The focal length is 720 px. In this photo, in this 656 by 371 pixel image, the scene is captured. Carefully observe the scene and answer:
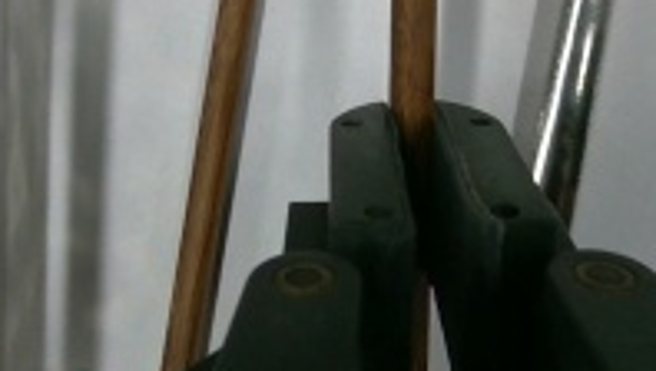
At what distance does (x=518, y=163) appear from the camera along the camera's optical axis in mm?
84

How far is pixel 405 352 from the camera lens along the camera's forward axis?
0.251 feet

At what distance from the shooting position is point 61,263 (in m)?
0.147

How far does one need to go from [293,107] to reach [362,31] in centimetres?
1.9

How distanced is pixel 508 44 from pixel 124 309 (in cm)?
9.0

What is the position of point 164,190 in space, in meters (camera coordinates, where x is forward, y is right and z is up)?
(0.140, -0.031, -0.001)

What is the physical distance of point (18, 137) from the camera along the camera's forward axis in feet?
0.463

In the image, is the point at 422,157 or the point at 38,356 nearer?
the point at 422,157

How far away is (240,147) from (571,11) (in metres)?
0.064

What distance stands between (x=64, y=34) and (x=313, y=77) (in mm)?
48

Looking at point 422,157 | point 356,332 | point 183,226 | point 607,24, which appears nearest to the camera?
point 356,332

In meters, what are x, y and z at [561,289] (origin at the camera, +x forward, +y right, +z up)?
(0.068, 0.022, -0.010)

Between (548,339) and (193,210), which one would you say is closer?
(548,339)

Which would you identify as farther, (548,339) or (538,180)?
(538,180)

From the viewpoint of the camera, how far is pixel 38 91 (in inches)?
5.45

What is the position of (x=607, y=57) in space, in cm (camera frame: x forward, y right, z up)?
(12.1, 4.9, 2.2)

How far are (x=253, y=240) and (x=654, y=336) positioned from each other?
8.4 centimetres

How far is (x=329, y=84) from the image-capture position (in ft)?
0.426

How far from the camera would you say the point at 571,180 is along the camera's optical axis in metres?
0.127

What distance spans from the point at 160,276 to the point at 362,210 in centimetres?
7.8

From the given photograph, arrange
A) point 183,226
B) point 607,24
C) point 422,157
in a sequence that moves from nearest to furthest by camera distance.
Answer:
1. point 422,157
2. point 607,24
3. point 183,226

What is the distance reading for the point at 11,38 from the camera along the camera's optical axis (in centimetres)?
13.7

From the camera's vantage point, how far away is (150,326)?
0.483ft
